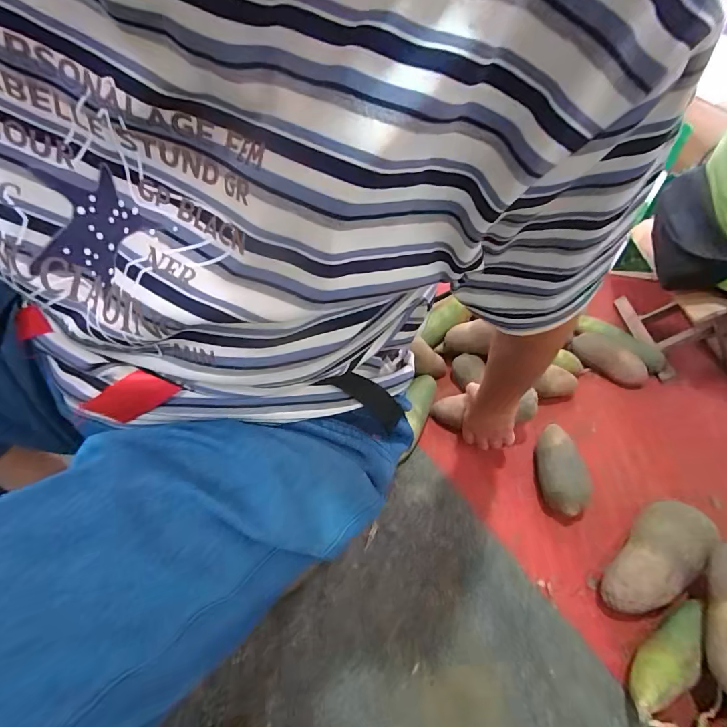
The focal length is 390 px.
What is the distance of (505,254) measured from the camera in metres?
0.23

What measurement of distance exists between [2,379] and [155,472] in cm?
24.6

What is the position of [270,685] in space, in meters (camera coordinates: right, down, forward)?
(-0.108, 0.371, 0.453)

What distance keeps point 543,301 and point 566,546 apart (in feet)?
1.58

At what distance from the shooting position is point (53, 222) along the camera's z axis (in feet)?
0.61

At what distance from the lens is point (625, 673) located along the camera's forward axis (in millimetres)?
469

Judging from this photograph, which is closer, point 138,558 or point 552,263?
point 138,558

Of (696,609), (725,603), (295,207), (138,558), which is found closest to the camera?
(295,207)

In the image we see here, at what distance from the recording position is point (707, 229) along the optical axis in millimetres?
636

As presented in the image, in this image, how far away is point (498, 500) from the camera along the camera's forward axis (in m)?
0.62

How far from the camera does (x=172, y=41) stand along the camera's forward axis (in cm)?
13.5

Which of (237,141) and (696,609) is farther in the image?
(696,609)

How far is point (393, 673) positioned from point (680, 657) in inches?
12.94

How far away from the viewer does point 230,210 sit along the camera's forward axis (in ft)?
0.55

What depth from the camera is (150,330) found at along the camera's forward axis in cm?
18.3

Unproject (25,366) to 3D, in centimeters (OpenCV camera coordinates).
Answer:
(-28.7, 0.3, 33.4)

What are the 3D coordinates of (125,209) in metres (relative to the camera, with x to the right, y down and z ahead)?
(-0.112, -0.072, 0.184)

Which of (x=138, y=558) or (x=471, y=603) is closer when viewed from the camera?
(x=138, y=558)

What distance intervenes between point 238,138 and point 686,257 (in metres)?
0.80

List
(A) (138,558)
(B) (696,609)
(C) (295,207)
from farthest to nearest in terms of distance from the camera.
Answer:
(B) (696,609)
(A) (138,558)
(C) (295,207)

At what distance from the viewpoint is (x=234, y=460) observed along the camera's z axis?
0.737ft

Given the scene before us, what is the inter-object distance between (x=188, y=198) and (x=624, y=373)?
85.6 cm

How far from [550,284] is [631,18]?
13.3 centimetres
